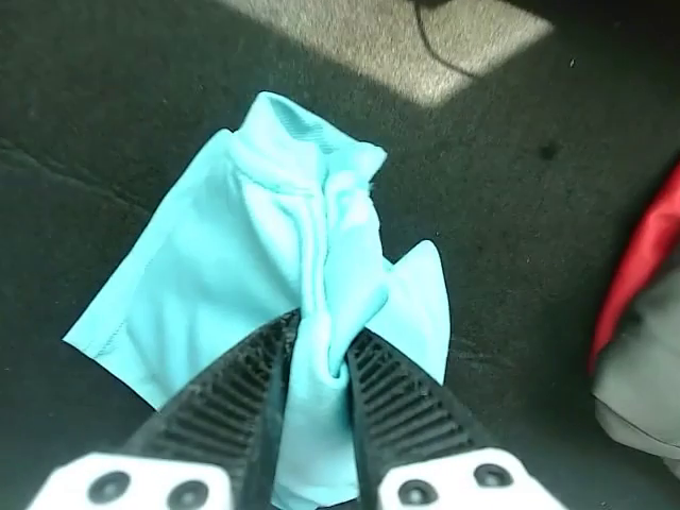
Q1. Kindly provide the distance between the black table cover at (97, 96) and the spot at pixel (624, 366).
A1. Around 0.309 m

Q2. Could you tell me how far apart the spot at pixel (596, 311) and the spot at pixel (219, 410) really are?
A2. Around 0.243 m

Q3. Is the black table cover at (97, 96) more distant from the camera than 0.4 m?
A3. No

